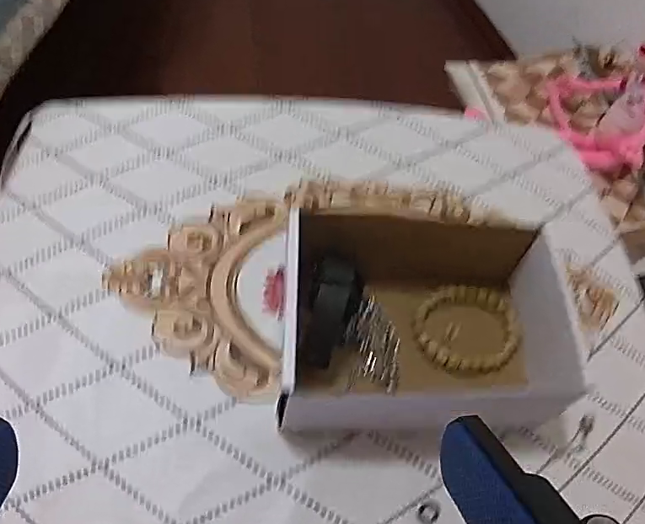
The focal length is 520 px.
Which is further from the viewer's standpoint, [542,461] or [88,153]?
[88,153]

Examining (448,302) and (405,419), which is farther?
(448,302)

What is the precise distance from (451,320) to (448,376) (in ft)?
0.144

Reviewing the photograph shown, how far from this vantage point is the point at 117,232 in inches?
14.79

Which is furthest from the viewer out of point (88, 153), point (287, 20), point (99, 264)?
point (287, 20)

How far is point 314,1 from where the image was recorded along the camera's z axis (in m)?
1.556

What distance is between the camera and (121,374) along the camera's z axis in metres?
0.310

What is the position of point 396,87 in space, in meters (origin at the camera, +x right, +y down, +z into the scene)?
(0.208, -0.457, 1.312)

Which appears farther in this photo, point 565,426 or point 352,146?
point 352,146

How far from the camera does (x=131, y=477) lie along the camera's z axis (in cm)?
27.3

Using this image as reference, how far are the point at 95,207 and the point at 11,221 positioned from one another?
0.244ft

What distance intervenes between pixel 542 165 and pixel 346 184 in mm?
213

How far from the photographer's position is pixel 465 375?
1.120 feet

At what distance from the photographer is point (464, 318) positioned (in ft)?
1.204

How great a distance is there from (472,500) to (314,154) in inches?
15.03

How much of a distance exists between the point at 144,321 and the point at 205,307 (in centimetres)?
4.3

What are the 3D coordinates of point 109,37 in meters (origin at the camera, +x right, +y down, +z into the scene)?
(-0.601, -0.670, 1.327)

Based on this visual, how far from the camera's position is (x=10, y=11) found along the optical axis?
21.73 inches

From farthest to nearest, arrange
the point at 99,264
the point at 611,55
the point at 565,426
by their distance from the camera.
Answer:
the point at 611,55
the point at 99,264
the point at 565,426

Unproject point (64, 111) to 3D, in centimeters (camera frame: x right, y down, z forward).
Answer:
(-25.1, -15.3, 45.3)

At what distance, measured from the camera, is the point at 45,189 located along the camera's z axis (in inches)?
15.44

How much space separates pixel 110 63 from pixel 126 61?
1.76 inches

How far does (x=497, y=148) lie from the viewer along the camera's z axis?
49.0 centimetres
